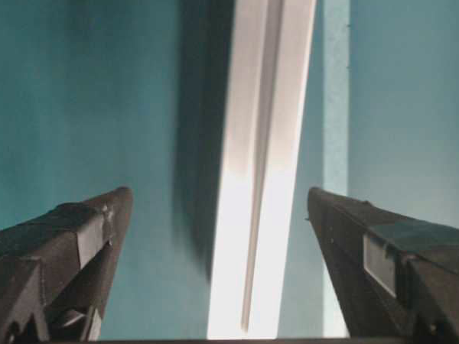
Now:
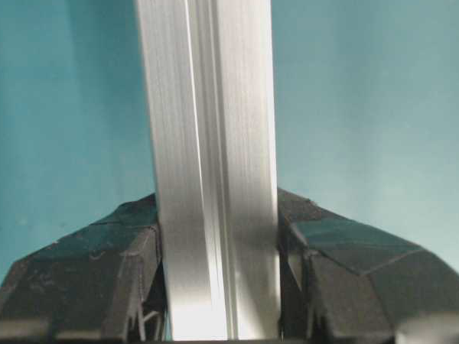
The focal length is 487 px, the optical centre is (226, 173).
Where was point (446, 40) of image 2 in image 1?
out of view
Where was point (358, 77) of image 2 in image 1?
out of view
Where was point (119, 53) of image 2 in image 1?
[178, 63]
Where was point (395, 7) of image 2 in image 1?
out of view
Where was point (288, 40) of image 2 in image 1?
[380, 48]
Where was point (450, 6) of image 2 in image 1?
out of view
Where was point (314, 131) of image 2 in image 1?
[408, 157]
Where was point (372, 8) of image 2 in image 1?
out of view
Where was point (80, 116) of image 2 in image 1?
[129, 136]
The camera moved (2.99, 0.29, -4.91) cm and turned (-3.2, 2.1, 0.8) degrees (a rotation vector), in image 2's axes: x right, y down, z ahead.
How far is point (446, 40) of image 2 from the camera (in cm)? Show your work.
In image 1: out of view, so can't triangulate
Depth ≈ 28.8 cm
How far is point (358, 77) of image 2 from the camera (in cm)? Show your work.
In image 1: out of view, so can't triangulate
Depth ≈ 29.4 cm
